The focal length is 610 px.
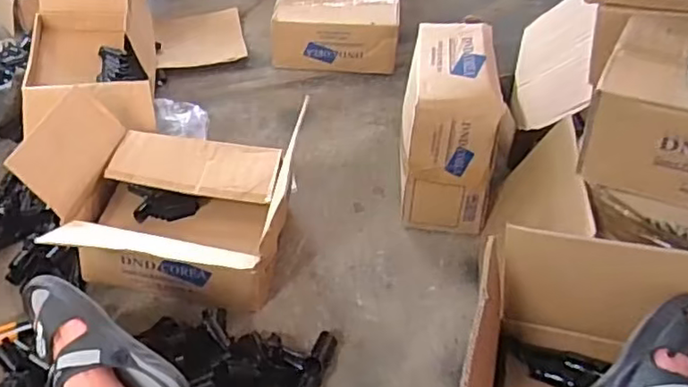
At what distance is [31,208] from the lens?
1.109 meters

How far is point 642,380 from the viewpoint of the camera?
71.6 centimetres

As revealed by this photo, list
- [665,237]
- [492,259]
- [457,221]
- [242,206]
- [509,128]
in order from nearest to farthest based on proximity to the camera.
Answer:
[492,259], [665,237], [242,206], [457,221], [509,128]

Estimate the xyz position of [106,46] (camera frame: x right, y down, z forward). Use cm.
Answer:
(-58.8, -36.3, 140.4)

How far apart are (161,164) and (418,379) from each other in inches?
22.47

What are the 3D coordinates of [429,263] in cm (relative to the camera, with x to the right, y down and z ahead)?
(14.7, 12.2, 116.0)

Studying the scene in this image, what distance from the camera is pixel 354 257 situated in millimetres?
1149

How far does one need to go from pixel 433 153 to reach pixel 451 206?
126mm

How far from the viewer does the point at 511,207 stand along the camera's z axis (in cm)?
121.7

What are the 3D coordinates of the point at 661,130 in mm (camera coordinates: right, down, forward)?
(392, -84, 848)

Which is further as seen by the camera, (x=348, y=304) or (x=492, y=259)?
(x=348, y=304)

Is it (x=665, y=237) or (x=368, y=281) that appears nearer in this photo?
(x=665, y=237)

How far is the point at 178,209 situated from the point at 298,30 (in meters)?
0.745

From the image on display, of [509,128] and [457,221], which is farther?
[509,128]

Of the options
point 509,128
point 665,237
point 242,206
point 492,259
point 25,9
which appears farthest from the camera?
point 25,9

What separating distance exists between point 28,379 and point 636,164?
0.890 metres

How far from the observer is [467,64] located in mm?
1151

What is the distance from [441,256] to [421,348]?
20.6 centimetres

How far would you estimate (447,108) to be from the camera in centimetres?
106.2

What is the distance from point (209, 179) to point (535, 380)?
0.599m

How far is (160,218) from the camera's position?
3.462 ft

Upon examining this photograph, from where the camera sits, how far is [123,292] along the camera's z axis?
102.7cm

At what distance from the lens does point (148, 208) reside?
3.476ft
